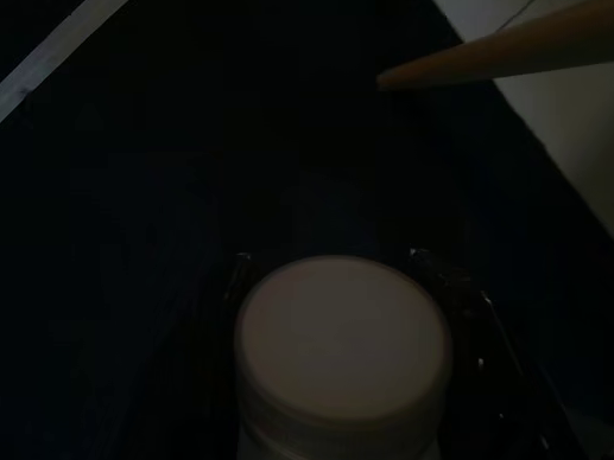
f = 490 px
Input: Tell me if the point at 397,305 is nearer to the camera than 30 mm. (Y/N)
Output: N
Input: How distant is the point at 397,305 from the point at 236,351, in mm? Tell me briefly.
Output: Straight line: 25 mm.
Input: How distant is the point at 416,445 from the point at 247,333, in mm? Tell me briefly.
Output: Looks like 28 mm.
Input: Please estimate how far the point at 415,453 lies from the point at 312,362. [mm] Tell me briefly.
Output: Best guess: 19 mm.
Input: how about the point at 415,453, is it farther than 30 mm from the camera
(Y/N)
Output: Y
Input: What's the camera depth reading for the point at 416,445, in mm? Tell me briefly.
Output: Depth: 67 mm.
